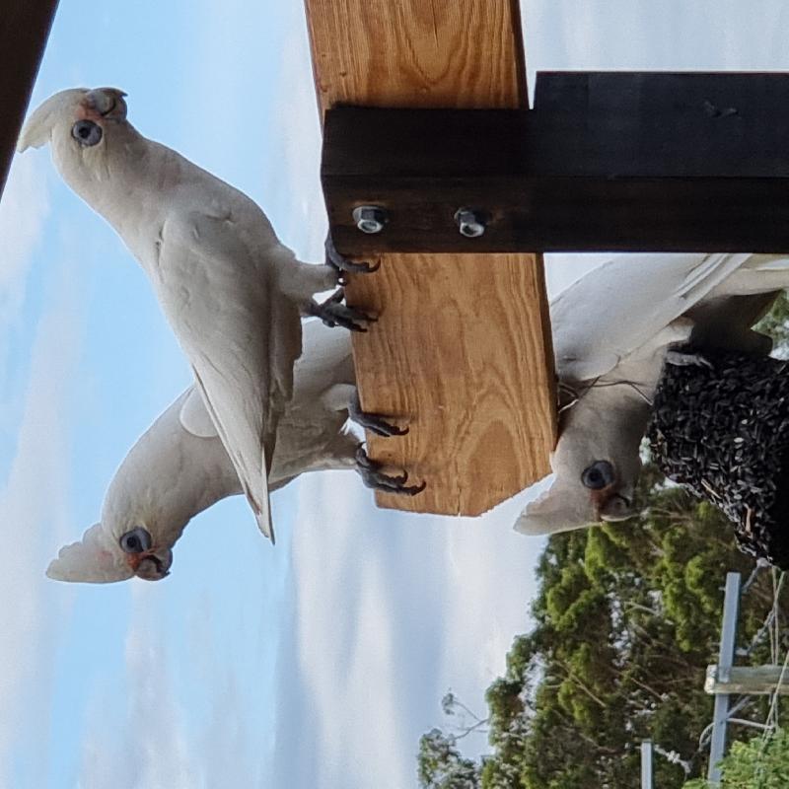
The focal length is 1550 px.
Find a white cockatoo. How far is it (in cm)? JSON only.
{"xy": [198, 269], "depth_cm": 114.4}
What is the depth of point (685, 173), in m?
0.932
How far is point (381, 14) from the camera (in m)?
0.974
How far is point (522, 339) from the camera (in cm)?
112.4
